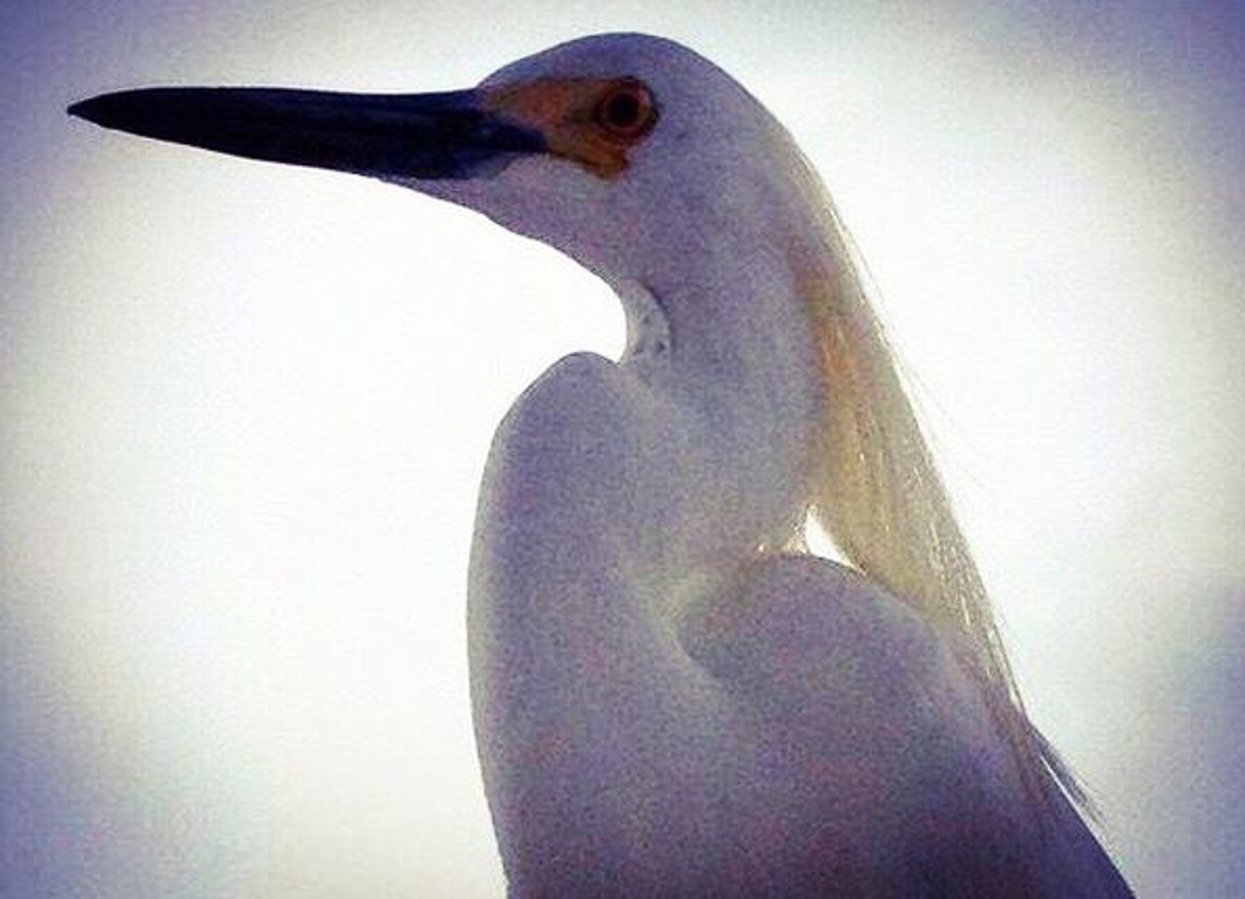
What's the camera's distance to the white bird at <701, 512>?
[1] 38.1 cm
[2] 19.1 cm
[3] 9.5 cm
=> 1
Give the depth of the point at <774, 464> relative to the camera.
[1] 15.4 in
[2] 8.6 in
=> 1
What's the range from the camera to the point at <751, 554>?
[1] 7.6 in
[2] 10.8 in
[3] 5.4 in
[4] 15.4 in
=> 4
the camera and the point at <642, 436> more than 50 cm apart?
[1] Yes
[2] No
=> 2
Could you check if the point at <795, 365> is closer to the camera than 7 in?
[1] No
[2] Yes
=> 1
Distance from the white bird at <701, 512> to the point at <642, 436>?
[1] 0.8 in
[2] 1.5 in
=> 1
